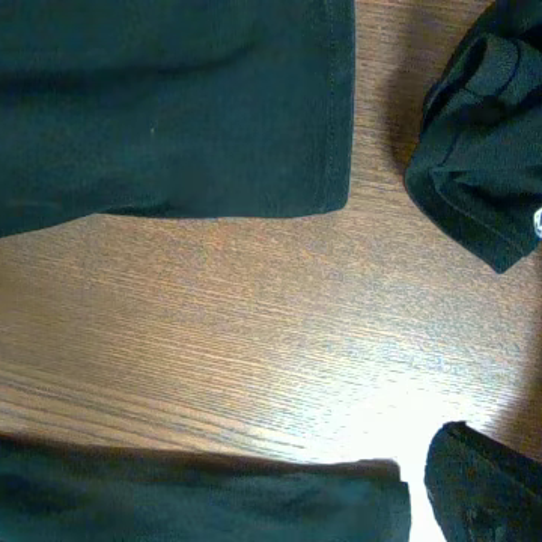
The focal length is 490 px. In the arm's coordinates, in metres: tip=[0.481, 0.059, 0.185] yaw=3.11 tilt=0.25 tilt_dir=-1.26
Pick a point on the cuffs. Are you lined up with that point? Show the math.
Cuffs: pixel (319, 151)
Spot straight below the gripper: (232, 266)
Offset right in the picture ≈ 0.044 m
Offset up in the picture ≈ 0.064 m
Picture right, in the arm's axes = (cos(yaw), sin(yaw)) = (cos(3.11), sin(3.11)) = (-1.000, 0.032)
Picture up, in the arm's axes = (-sin(yaw), cos(yaw)) = (-0.032, -1.000)
Move = offset right × picture right + offset up × picture up = 0.044 × (-1.000, 0.032) + 0.064 × (-0.032, -1.000) = (-0.046, -0.063) m
Goal = tip + move = (0.481, 0.059) + (-0.046, -0.063) = (0.435, -0.004) m
Length of the move = √((-0.046)² + (-0.063)²) = 0.078 m
Lined up (within 0.02 m)? 0.078 ≥ 0.02, so no
